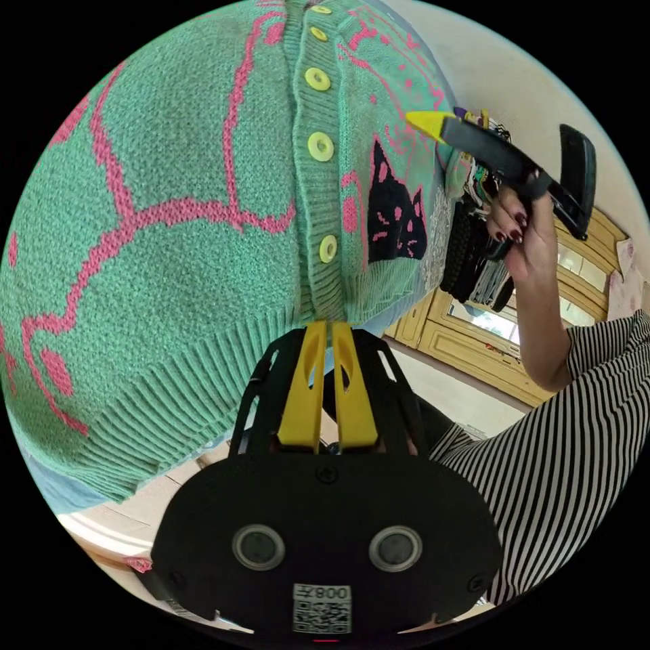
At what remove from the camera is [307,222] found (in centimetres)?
11.6

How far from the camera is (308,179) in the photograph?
10.1cm

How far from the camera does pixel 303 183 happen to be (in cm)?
10.1

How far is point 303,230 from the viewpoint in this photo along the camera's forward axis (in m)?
0.121

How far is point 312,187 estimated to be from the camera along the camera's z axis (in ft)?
0.349

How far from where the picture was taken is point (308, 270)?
0.138m
